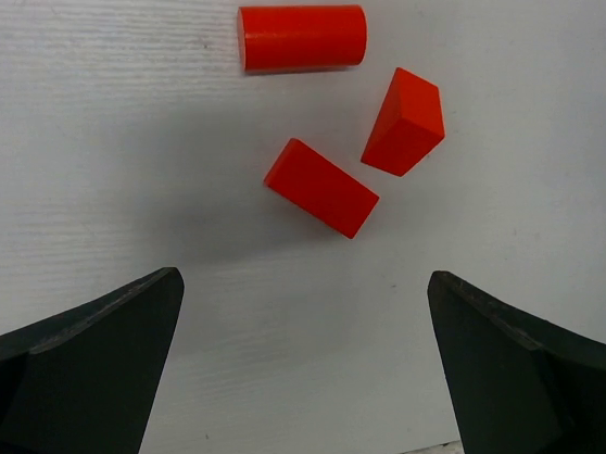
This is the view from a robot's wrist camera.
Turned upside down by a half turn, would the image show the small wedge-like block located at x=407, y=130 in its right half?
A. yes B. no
B. no
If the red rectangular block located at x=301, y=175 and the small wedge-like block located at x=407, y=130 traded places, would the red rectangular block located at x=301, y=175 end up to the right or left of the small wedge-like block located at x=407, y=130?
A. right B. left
A. right
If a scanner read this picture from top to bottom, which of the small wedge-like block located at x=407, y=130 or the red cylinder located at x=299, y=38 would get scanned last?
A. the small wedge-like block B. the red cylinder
A. the small wedge-like block
